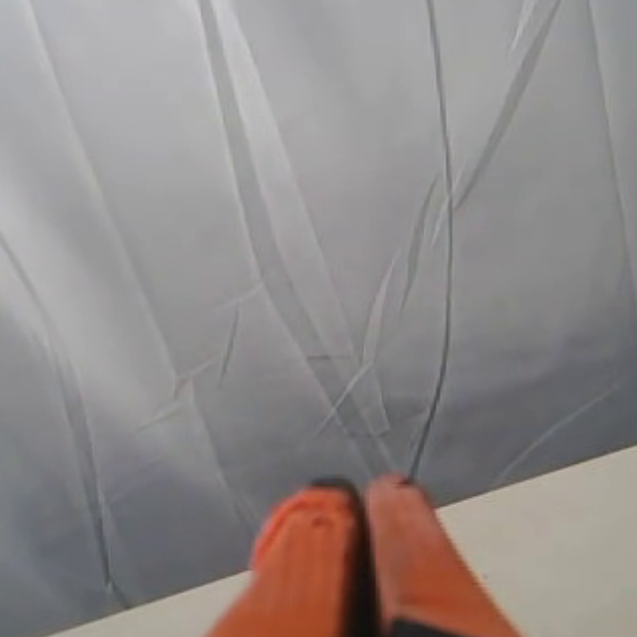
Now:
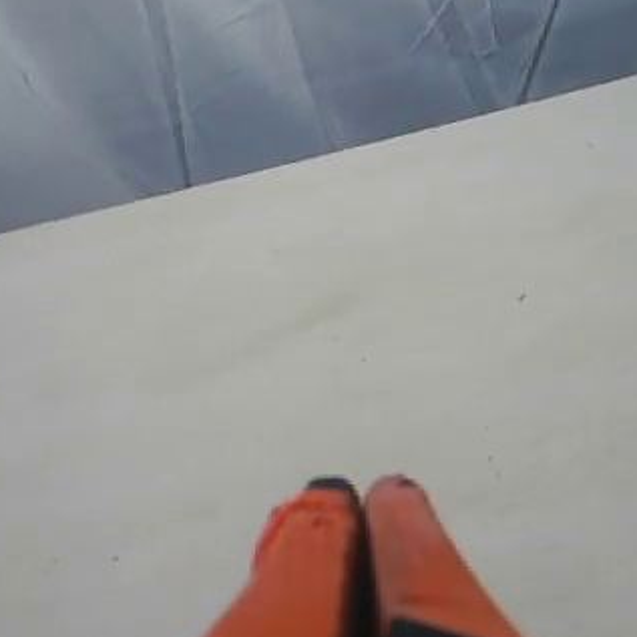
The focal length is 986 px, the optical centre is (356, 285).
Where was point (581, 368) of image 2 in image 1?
out of view
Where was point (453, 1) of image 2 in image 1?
[349, 394]
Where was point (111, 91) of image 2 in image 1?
[35, 498]
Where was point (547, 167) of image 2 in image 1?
hidden
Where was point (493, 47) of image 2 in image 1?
[387, 428]
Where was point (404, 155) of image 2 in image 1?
hidden
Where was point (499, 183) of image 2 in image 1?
hidden
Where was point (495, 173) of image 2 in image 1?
hidden
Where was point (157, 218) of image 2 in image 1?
out of view
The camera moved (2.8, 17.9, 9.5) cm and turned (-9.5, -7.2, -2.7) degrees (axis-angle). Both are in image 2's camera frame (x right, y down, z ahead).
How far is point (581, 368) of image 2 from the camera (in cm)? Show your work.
Match in image 1: out of view, so can't triangulate
Depth by eye: about 43.1 cm
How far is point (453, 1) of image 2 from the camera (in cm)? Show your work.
Match in image 1: (349, 394)
Lens distortion: small
Without the rotation = (349, 394) rotated by (9.5, 7.2, 2.7) degrees = (472, 233)
Disparity in y = 233 - 1 = 232 px
Pixels from centre = 233 - 285 = -52 px
Depth = (focal length * move down - pixels from centre * move ahead) / disparity = (986 * 17.9 - (-52) * 9.5) / 232 = (17649.4 - (-494)) / 232 = 18143.4 / 232 = 78.2 cm
